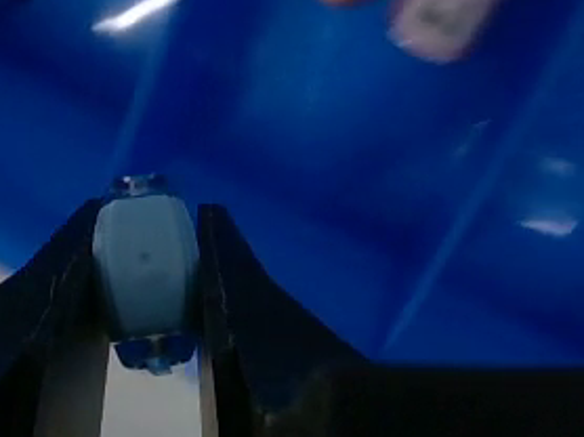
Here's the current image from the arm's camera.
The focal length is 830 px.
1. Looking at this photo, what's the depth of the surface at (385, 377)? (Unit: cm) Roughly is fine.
~4 centimeters
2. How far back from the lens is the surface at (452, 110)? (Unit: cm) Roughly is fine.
~24 centimeters
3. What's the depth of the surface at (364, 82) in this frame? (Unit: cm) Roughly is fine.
~25 centimeters
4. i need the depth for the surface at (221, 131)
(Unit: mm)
~265 millimeters
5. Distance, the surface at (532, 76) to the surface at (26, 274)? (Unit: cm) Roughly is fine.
~17 centimeters
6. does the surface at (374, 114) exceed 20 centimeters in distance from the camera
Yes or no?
Yes
